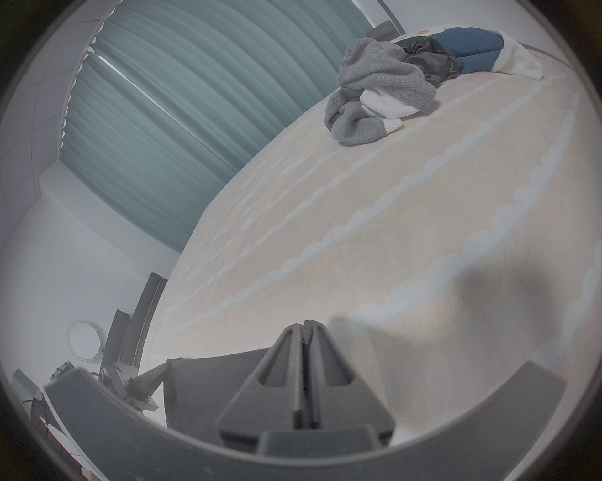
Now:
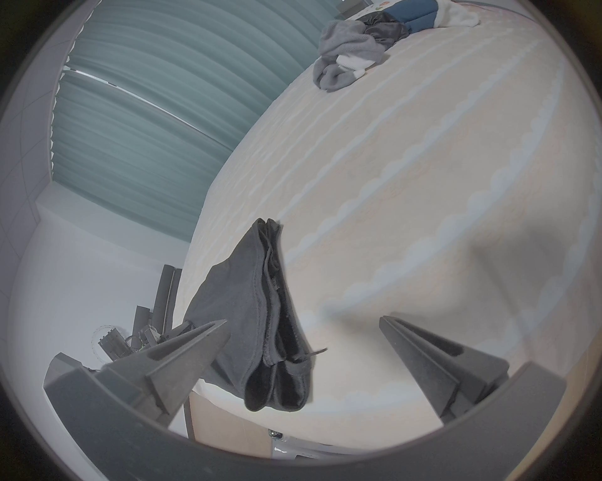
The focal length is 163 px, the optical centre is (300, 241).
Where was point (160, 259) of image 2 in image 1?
[149, 266]
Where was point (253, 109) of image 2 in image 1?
[264, 132]
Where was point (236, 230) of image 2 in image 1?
[198, 316]
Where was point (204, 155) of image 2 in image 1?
[207, 171]
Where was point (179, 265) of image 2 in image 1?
[166, 276]
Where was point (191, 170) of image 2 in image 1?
[192, 183]
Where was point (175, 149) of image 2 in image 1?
[178, 160]
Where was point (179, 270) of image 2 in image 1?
[165, 280]
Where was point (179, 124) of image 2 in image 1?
[186, 135]
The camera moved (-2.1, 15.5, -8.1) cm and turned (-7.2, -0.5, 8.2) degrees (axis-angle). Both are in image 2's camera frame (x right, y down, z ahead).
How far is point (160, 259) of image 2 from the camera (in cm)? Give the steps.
Match in image 1: (149, 266)
Lens distortion: too large to triangulate
Depth ≈ 179.7 cm
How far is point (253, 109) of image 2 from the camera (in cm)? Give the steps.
Match in image 1: (264, 132)
Lens distortion: too large to triangulate
Depth ≈ 113.5 cm
